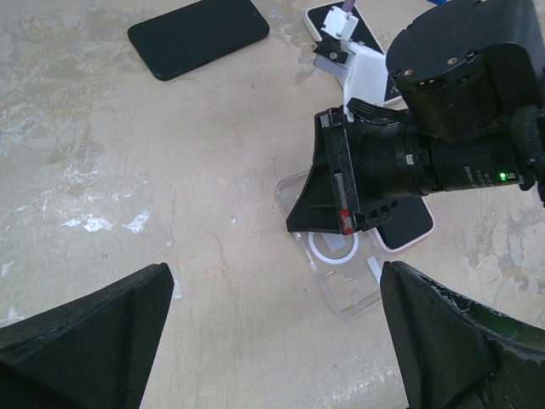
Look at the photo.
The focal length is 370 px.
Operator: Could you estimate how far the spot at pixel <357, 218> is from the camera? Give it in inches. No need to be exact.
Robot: Around 11 inches.
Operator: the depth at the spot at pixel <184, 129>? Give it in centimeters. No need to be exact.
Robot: The camera is 38 centimeters from the spot at pixel <184, 129>.
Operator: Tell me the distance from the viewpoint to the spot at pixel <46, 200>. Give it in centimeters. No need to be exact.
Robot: It's 33 centimeters away.
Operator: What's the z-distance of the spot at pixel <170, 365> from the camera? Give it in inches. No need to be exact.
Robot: Maybe 12 inches.
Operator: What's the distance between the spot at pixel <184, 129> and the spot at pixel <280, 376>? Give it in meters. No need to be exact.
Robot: Looks like 0.26 meters.
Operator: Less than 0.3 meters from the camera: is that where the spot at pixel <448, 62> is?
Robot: yep
